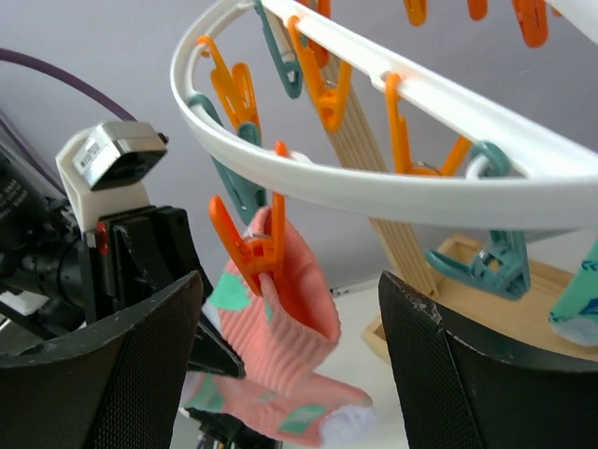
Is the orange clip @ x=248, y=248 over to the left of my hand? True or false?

True.

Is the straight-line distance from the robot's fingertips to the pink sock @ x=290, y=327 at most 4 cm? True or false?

True.

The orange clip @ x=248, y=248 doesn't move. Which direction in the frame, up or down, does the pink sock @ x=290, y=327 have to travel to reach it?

Up.

